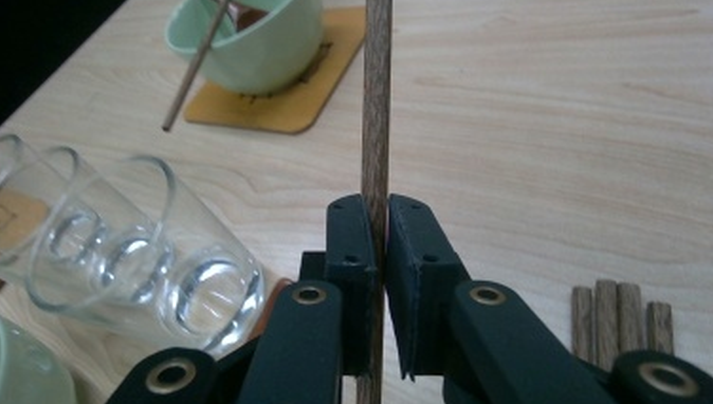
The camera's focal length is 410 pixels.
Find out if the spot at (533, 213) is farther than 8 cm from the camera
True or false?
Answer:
True
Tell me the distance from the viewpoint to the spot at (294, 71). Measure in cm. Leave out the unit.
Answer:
29.3
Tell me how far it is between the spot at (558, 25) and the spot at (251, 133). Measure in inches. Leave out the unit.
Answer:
8.5
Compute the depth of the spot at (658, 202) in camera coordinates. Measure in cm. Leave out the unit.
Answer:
17.9
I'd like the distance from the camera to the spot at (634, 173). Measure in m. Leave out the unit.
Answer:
0.190
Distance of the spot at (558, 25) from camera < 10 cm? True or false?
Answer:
False
